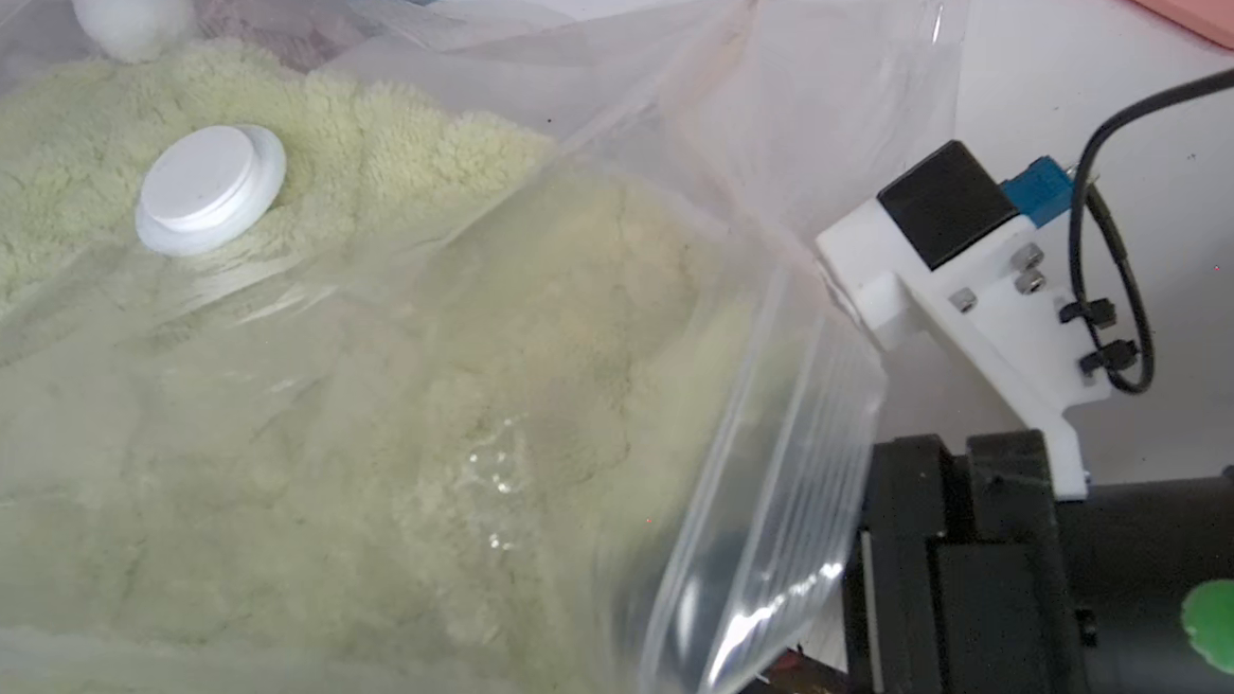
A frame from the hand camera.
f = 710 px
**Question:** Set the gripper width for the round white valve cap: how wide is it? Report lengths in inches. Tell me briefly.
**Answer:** Somewhere near 2.0 in.

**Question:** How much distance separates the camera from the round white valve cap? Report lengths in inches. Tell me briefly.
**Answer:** Depth: 9.1 in.

